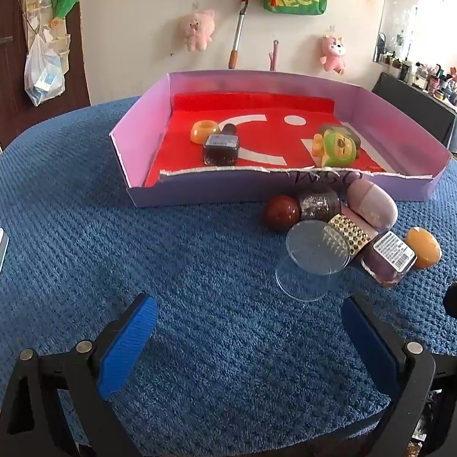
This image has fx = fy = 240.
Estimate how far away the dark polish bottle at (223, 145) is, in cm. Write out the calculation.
Actual span: about 3.3 cm
Endpoints: (203, 145), (239, 145)
Span in the image = 239 - 203 = 36 px
Distance from the camera = focal length * actual span / span in the image = 240 * 3.3 / 36 = 22.0 cm
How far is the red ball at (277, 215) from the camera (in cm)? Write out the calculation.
Actual span: about 2.8 cm
Endpoints: (266, 225), (296, 200)
Span in the image = sqrt((296 - 266)^2 + (225 - 200)^2) = 39 px
Distance from the camera = focal length * actual span / span in the image = 240 * 2.8 / 39 = 17.2 cm
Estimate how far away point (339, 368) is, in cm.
10.9
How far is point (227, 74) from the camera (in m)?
0.288
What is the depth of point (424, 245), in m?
0.152
